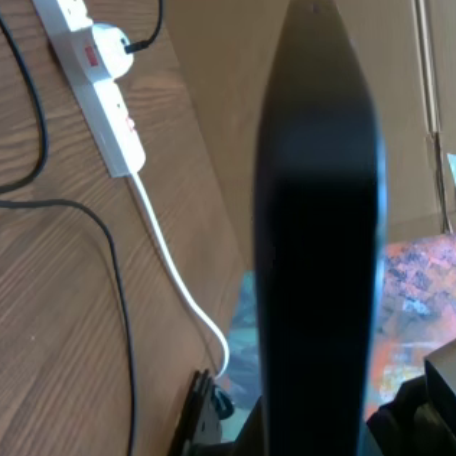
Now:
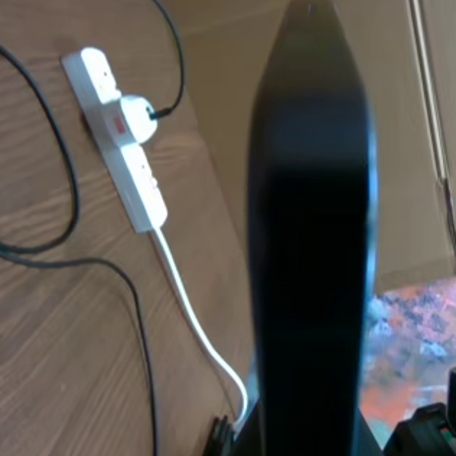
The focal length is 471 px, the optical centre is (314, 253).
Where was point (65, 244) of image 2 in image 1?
[33, 185]
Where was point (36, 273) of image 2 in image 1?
[0, 214]
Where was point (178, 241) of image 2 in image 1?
[157, 188]
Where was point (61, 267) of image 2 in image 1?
[29, 208]
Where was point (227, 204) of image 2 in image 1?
[209, 152]
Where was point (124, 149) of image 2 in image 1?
[97, 85]
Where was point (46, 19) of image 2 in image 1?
out of view
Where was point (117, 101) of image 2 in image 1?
[88, 29]
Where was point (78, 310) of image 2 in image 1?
[48, 257]
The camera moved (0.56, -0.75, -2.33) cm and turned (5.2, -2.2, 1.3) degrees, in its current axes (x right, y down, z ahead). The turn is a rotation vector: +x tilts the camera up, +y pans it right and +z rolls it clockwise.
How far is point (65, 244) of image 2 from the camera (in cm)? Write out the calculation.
In image 1: (33, 185)
Lens distortion: small
Corrected for the turn = (33, 185) rotated by (-5.2, 2.2, -1.3) degrees = (58, 235)
Shift in y = 235 - 244 = -9 px, too small to triangulate
Estimated depth: about 42.3 cm
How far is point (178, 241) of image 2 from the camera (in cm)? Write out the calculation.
In image 1: (157, 188)
Lens distortion: small
Corrected for the turn = (157, 188) rotated by (-5.2, 2.2, -1.3) degrees = (177, 235)
Shift in y = 235 - 241 = -6 px, too small to triangulate
Estimated depth: about 67.2 cm
